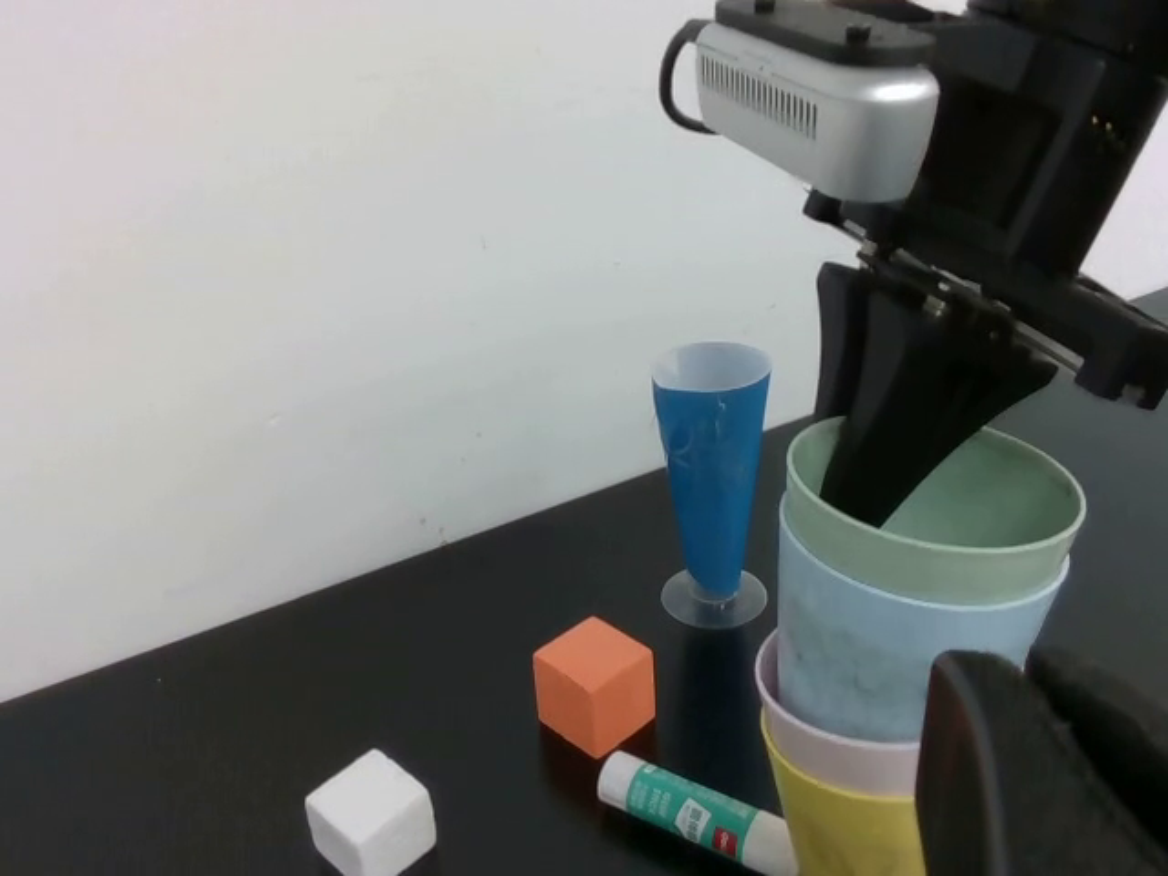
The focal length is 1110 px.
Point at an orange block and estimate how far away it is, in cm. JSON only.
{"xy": [594, 674], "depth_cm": 45.0}
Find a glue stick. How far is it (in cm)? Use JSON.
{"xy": [703, 816], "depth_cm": 40.1}
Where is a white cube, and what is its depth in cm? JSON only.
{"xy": [371, 816], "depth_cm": 40.6}
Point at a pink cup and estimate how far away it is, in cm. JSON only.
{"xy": [853, 765], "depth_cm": 29.1}
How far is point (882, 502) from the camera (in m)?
0.286
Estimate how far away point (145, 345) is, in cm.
51.2
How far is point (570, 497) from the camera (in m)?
0.683
